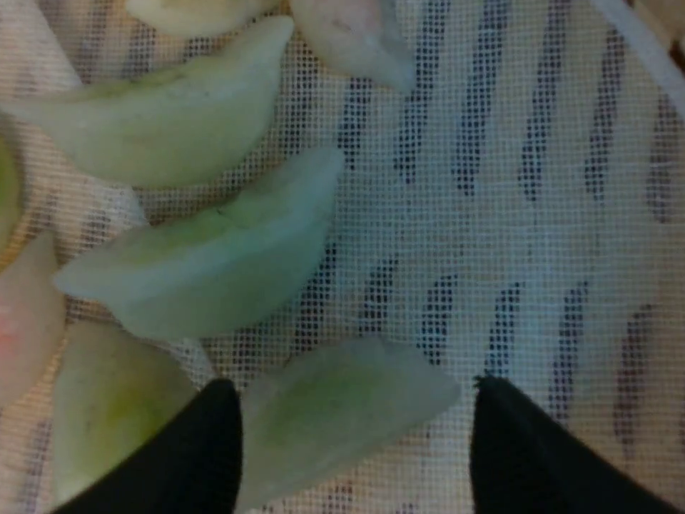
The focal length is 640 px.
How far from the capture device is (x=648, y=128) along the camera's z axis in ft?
0.48

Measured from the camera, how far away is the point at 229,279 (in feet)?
0.45

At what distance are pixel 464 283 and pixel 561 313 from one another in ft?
0.07

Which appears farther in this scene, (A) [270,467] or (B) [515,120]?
(B) [515,120]

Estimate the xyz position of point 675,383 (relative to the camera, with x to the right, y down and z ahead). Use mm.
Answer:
(71, 27, 138)

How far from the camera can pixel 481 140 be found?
0.496 ft

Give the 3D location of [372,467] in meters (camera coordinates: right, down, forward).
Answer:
(0.007, 0.046, 0.139)

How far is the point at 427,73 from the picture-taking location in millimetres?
154

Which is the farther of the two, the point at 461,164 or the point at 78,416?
the point at 461,164

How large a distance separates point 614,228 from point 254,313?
8.2 cm

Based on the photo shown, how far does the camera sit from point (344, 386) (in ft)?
0.44

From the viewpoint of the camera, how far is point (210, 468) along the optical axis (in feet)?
0.32

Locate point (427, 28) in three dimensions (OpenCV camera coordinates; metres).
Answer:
(0.020, -0.054, 0.154)

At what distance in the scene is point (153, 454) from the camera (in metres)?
0.09

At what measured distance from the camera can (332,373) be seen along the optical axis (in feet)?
0.45

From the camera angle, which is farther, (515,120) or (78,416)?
(515,120)

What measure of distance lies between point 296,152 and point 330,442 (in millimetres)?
67

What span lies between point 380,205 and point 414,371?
0.129 ft

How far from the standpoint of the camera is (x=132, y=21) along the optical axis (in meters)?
0.16

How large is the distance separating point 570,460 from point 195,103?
10.3 centimetres

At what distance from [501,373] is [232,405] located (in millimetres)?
64
